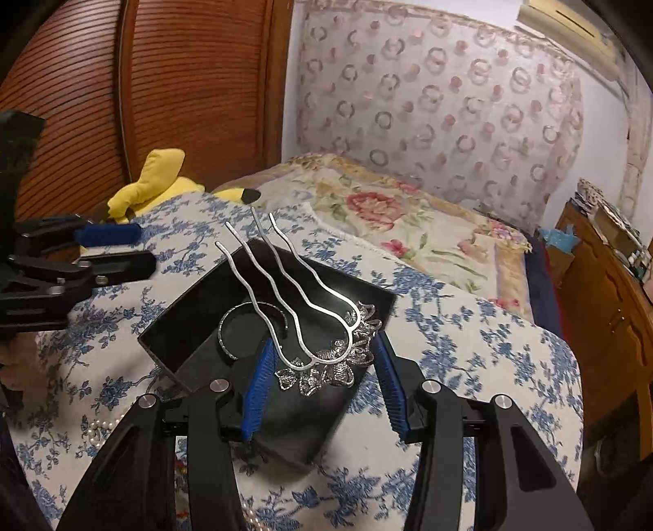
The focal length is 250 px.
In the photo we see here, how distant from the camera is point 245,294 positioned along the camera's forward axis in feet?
0.707

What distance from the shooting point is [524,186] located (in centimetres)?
135.9

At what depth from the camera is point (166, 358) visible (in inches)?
5.83

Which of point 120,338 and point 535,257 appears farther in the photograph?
point 535,257

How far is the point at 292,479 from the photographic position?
0.398 feet

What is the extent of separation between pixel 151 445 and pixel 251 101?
4.255 ft

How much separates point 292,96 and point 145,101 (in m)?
1.613

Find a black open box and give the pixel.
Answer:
(212, 322)

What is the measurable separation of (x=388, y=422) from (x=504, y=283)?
82.5 centimetres

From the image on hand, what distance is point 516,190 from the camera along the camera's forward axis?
1.417m

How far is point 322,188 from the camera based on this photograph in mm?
1075

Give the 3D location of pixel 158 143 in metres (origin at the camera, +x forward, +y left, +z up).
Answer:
(0.654, 0.589, 0.468)

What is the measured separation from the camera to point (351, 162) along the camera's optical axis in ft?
4.186

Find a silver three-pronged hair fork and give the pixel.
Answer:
(309, 303)

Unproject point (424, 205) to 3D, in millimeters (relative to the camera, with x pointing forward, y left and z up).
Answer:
(1088, -466, 330)

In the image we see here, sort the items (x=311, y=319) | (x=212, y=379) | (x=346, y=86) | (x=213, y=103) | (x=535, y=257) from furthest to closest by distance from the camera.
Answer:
(x=346, y=86) > (x=535, y=257) > (x=213, y=103) > (x=311, y=319) > (x=212, y=379)

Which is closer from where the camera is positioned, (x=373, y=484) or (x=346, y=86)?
(x=373, y=484)

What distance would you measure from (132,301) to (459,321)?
346 millimetres

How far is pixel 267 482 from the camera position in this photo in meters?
0.118
